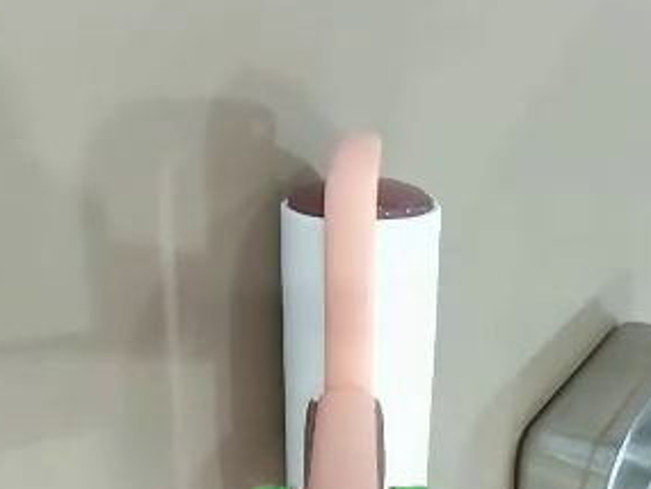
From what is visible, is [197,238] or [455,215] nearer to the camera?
[197,238]

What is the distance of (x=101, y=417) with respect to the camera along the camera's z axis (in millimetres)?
200

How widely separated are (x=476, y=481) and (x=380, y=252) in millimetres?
220

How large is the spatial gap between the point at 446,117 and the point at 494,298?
9.6 centimetres

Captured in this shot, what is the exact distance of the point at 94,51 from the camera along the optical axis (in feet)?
0.596

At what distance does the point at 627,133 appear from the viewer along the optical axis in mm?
472

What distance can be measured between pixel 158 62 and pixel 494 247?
0.655ft

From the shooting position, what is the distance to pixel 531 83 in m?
0.355

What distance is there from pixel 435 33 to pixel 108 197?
148mm

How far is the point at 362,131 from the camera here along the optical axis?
0.265 m

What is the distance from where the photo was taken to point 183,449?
0.740 ft

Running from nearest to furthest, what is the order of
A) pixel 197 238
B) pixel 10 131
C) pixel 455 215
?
pixel 10 131 → pixel 197 238 → pixel 455 215

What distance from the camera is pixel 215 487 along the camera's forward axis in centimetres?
23.8

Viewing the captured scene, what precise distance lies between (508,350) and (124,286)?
0.233 metres

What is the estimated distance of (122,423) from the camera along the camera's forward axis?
0.205 m

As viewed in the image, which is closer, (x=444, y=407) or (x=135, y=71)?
(x=135, y=71)

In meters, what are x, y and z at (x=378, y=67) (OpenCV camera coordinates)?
(0.017, -0.058, 0.267)

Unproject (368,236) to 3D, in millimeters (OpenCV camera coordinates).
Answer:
(10, -2, 185)

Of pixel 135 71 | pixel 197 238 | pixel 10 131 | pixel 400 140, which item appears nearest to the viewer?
pixel 10 131

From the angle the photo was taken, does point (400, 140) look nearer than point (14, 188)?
No

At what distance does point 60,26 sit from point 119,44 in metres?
0.017

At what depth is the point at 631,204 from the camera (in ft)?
1.647

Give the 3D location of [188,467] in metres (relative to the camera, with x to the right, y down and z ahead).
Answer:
(-0.039, 0.063, 0.228)
